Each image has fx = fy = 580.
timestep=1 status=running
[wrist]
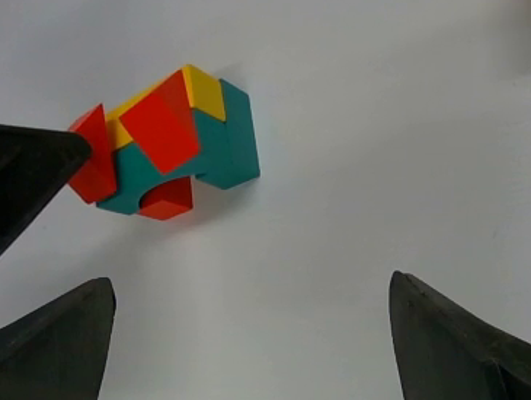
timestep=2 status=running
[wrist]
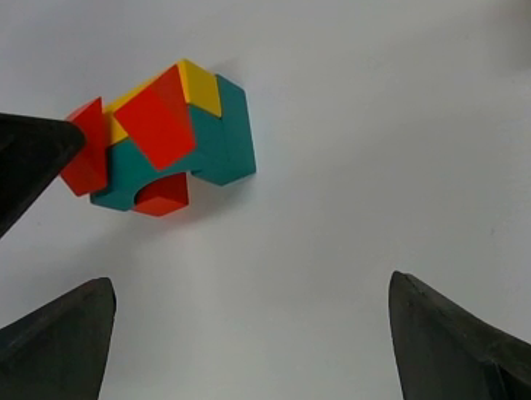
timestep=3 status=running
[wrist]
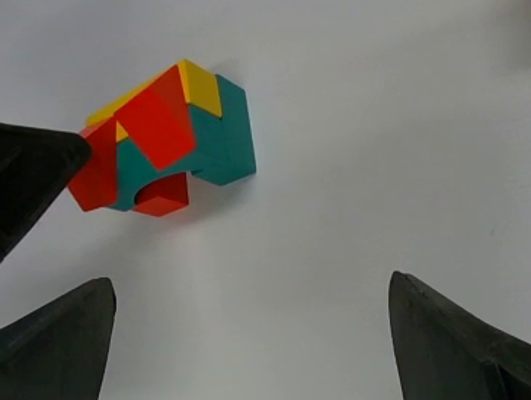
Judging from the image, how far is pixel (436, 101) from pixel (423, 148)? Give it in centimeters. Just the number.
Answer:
2
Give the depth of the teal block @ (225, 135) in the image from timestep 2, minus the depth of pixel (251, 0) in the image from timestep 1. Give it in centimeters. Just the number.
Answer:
-5
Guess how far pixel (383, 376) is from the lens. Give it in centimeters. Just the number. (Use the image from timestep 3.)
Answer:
24
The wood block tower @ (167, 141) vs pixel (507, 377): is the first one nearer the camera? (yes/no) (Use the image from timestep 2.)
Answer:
no
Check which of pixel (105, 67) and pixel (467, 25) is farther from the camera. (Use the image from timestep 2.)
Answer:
pixel (105, 67)
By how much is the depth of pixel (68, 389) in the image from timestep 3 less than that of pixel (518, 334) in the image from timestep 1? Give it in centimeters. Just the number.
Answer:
10
